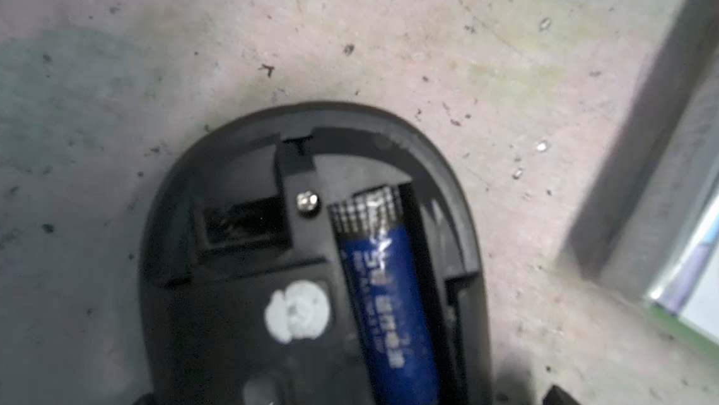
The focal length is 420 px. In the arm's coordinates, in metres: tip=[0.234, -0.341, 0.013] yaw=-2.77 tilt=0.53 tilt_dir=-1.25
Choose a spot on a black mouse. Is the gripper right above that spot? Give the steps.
Black mouse: pixel (318, 277)
Going straight down, the gripper lands at: (352, 399)
Gap right in the picture ~ -0.007 m
Gap up in the picture ~ 0.029 m
Picture right, in the arm's axes = (cos(yaw), sin(yaw)) = (cos(-2.77), sin(-2.77)) = (-0.932, -0.363)
Picture up, in the arm's axes = (-sin(yaw), cos(yaw)) = (0.363, -0.932)
Move = gap right * picture right + gap up * picture up = -0.007 * (-0.932, -0.363) + 0.029 * (0.363, -0.932) = (0.017, -0.024) m
Target = tip + move = (0.234, -0.341) + (0.017, -0.024) = (0.251, -0.365) m
Distance to move = sqrt(0.017**2 + (-0.024)**2) = 0.029 m
Lined up (within 0.02 m)? 0.029 >= 0.02, so no
